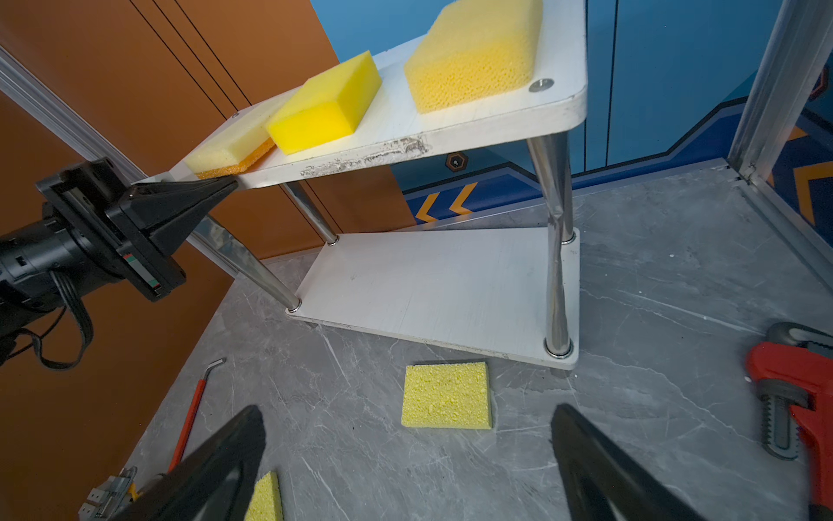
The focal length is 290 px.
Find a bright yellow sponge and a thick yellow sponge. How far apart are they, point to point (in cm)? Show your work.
Bright yellow sponge: pixel (322, 114), depth ≈ 21.3 cm
Thick yellow sponge: pixel (447, 389), depth ≈ 41.5 cm
Gap across the image ≈ 29.8 cm
Depth gap = 41.5 - 21.3 = 20.2 cm
Distance = sqrt(gap across the image^2 + depth gap^2) = sqrt(29.8^2 + 20.2^2) = 36.0 cm
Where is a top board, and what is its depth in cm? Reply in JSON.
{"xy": [397, 134], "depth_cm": 18.5}
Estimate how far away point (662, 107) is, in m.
0.467
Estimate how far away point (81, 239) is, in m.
0.215
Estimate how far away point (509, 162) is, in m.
0.576
